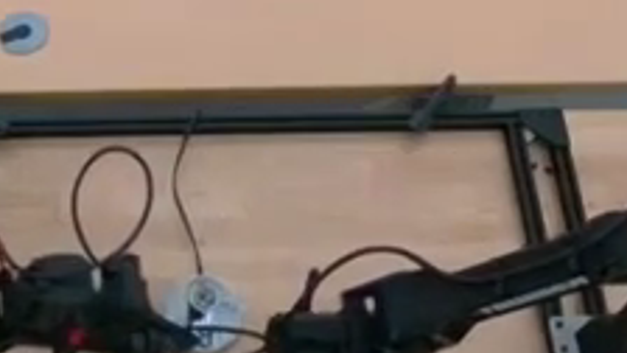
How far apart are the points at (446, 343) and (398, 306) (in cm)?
5.2
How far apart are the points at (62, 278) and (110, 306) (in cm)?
7.3
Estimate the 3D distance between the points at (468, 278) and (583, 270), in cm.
9.5
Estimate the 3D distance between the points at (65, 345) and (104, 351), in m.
0.044
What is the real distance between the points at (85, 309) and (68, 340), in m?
0.038
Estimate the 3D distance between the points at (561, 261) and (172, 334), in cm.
45.1
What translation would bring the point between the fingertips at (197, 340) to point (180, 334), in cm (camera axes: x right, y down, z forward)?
-1.9, -0.7, -0.7
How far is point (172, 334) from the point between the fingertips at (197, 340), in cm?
3.0
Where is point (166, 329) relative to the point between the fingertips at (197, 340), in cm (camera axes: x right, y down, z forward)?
-3.5, -1.4, -1.3
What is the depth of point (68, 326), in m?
0.955
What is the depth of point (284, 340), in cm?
82.9
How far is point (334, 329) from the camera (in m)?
0.819
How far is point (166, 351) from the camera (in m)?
1.009
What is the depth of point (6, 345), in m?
0.918
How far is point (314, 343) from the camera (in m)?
0.820
